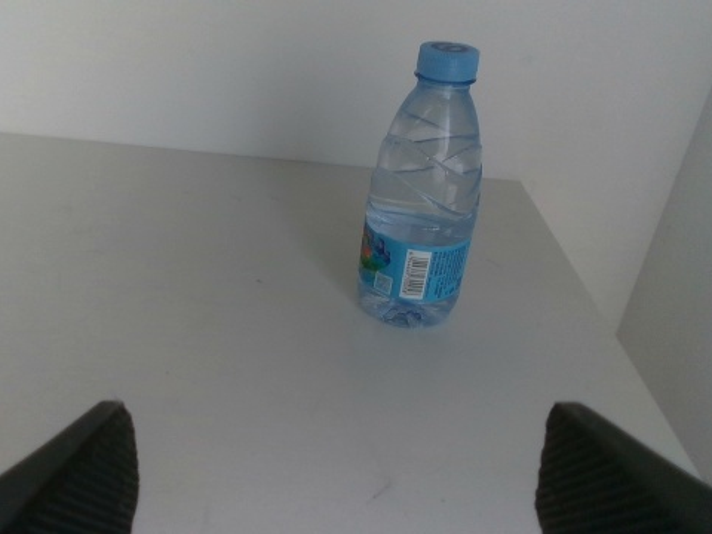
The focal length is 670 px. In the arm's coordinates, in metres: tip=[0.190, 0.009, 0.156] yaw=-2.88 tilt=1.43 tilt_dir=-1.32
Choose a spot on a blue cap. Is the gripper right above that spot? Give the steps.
Blue cap: pixel (447, 66)
Spot straight below the gripper: below the picture
Error right in the picture ≈ 0.063 m
Error up in the picture ≈ 0.267 m
Picture right, in the arm's axes = (cos(yaw), sin(yaw)) = (cos(-2.88), sin(-2.88)) = (-0.966, -0.259)
Picture up, in the arm's axes = (-sin(yaw), cos(yaw)) = (0.259, -0.966)
Move = error right · picture right + error up · picture up = 0.063 · (-0.966, -0.259) + 0.267 · (0.259, -0.966) = (0.008, -0.274) m
Target = tip + move = (0.190, 0.009) + (0.008, -0.274) = (0.198, -0.265) m
Distance to move = √(0.008² + (-0.274)²) = 0.274 m
Lined up (within 0.02 m)? 0.274 ≥ 0.02, so no
